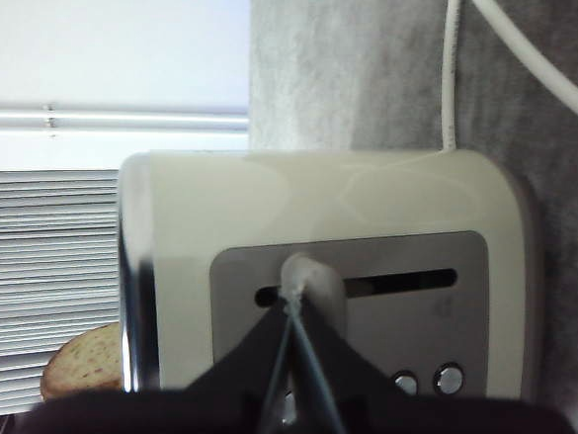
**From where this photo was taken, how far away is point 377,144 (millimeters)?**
Roughly 394 mm from the viewpoint.

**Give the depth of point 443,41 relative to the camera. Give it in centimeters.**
29.4 cm or so.

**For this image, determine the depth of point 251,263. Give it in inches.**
6.4 in or so.

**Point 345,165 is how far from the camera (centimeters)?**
Somewhere near 19.6 cm.

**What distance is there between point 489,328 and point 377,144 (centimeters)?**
Best guess: 22.8 cm.

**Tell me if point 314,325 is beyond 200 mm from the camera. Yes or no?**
no

